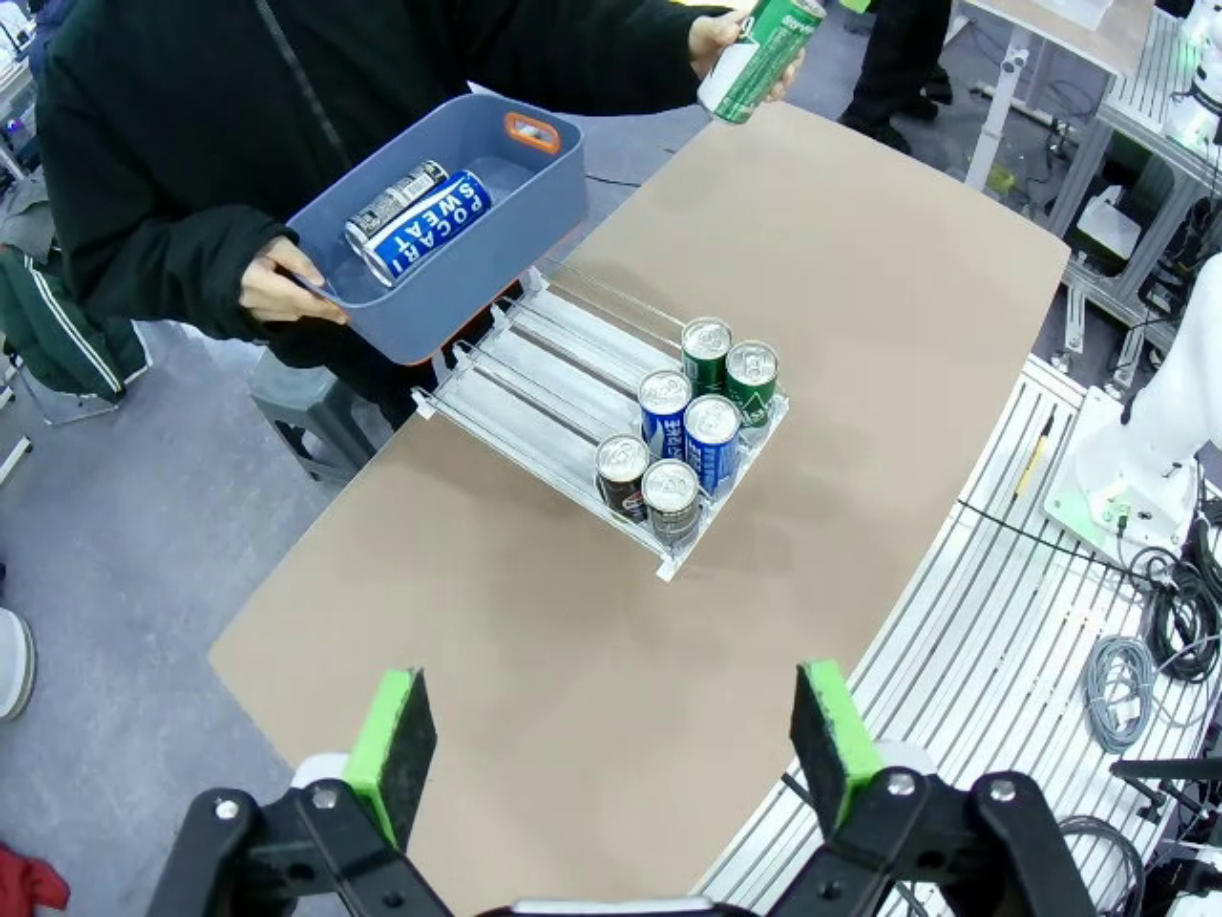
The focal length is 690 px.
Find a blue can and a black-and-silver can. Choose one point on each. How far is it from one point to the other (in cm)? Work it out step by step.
Blue can: at (440, 218), depth ≈ 62.2 cm
Black-and-silver can: at (673, 488), depth ≈ 62.2 cm
Difference in the image plane ≈ 34.1 cm
Depth difference = 62.2 - 62.2 = 0.0 cm
Total distance = √(difference in the image plane² + depth difference²) = √(34.1² + 0.0²) = 34.1 cm
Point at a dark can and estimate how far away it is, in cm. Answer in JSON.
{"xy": [621, 459], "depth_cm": 64.1}
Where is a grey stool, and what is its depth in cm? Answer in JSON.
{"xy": [302, 402], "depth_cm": 145.1}
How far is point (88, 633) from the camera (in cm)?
170.2
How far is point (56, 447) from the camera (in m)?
2.047
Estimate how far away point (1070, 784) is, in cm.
66.7
